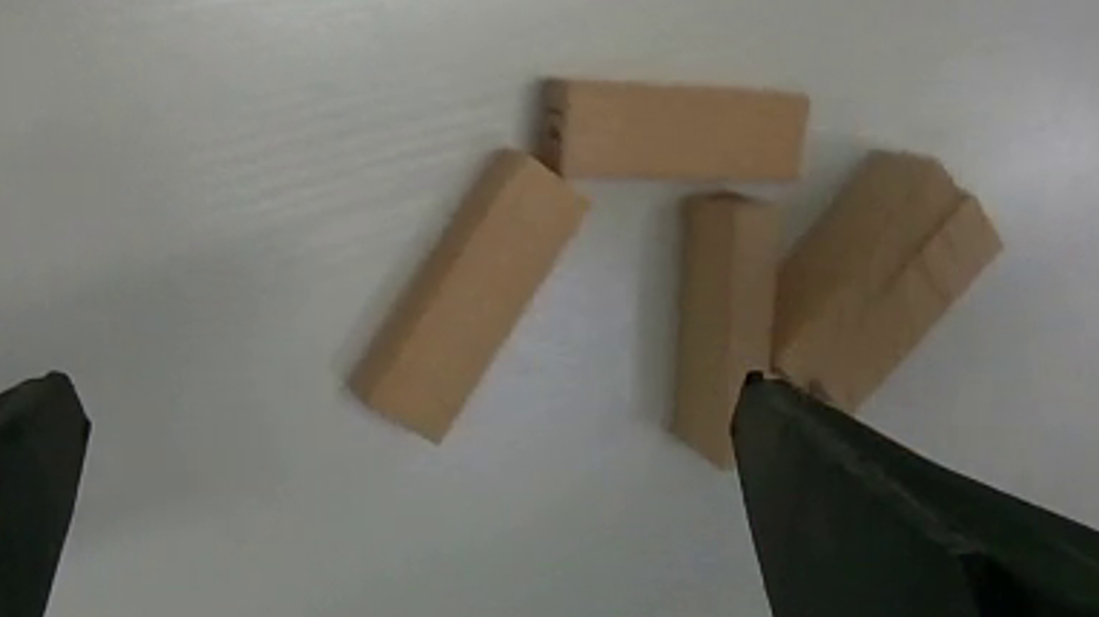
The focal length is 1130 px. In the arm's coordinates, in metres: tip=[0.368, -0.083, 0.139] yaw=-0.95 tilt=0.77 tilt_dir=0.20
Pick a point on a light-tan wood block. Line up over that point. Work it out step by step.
Light-tan wood block: pixel (733, 233)
Spot straight below the gripper: (219, 249)
Gap right in the picture ~ 0.137 m
Gap up in the picture ~ -0.003 m
Picture right, in the arm's axes = (cos(yaw), sin(yaw)) = (cos(-0.95), sin(-0.95)) = (0.582, -0.813)
Picture up, in the arm's axes = (-sin(yaw), cos(yaw)) = (0.813, 0.582)
Move = gap right * picture right + gap up * picture up = 0.137 * (0.582, -0.813) + (-0.003) * (0.813, 0.582) = (0.077, -0.113) m
Goal = tip + move = (0.368, -0.083) + (0.077, -0.113) = (0.445, -0.196) m
Distance to move = sqrt(0.077**2 + (-0.113)**2) = 0.137 m
Lined up to begin with (within 0.02 m)? 0.137 >= 0.02, so no
